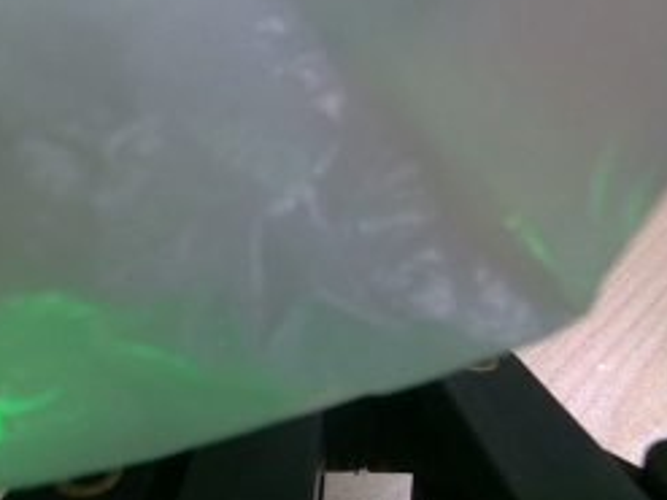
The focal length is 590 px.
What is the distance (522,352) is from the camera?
9.8 cm

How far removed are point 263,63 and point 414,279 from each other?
0.07 metres

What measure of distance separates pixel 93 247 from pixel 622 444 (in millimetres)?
103

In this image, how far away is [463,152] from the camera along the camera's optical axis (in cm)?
13.3

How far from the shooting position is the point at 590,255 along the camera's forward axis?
12.3 centimetres

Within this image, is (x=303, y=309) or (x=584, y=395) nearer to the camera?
(x=303, y=309)

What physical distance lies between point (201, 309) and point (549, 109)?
10.7 cm

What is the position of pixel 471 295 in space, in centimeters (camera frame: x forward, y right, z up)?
(10.5, 2.4, -0.8)

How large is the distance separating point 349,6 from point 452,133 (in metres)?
0.05

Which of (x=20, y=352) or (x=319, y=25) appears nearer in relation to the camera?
(x=20, y=352)

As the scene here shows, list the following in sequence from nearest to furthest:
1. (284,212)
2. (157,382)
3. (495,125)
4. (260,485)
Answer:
(260,485), (157,382), (284,212), (495,125)

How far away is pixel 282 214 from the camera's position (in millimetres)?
109

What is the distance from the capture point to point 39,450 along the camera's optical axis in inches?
2.99

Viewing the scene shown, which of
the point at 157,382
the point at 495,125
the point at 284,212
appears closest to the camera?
the point at 157,382

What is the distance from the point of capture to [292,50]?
0.478 ft

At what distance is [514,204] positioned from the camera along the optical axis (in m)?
0.13

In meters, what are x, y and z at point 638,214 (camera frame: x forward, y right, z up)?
(0.137, 0.069, 0.008)

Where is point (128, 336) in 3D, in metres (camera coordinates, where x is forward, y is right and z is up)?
(0.087, -0.031, -0.013)

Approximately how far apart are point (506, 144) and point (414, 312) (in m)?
0.06

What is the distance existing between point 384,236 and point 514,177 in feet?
0.13

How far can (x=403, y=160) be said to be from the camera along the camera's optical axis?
0.13 metres

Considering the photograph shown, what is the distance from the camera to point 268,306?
0.301 ft

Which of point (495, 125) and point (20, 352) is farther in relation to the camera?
point (495, 125)
